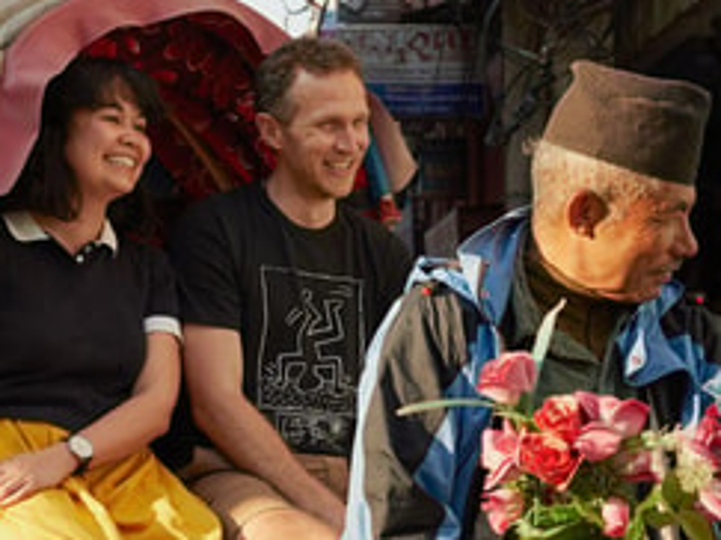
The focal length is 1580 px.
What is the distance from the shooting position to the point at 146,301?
151 inches

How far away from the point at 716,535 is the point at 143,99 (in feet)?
7.21

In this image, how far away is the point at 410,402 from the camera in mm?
2327

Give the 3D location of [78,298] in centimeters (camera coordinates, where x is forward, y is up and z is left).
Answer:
(372, -7, 67)

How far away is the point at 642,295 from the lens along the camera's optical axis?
2.42 m

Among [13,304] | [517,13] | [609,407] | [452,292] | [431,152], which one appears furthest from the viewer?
[431,152]

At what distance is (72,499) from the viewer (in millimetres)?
3455

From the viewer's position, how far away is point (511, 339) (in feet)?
8.01

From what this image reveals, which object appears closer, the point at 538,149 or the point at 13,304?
the point at 538,149

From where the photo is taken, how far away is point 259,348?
3.89m

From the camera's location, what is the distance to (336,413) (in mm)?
3963

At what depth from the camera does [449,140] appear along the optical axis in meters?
20.8

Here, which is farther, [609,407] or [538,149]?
[538,149]

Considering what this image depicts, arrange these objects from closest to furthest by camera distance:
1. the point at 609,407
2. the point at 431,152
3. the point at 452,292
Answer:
the point at 609,407 → the point at 452,292 → the point at 431,152

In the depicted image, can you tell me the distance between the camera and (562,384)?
8.13 feet

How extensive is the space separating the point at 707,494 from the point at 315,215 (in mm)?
2202

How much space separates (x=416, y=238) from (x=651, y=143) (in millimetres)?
21423

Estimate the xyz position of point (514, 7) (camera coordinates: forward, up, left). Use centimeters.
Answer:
(1325, 217, -126)

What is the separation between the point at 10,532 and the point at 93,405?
18.2 inches

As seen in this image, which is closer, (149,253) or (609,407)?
(609,407)

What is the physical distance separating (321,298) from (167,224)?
92 cm

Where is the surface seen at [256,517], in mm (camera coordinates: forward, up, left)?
(3519, -546, 231)

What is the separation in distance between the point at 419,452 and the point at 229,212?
1722 millimetres
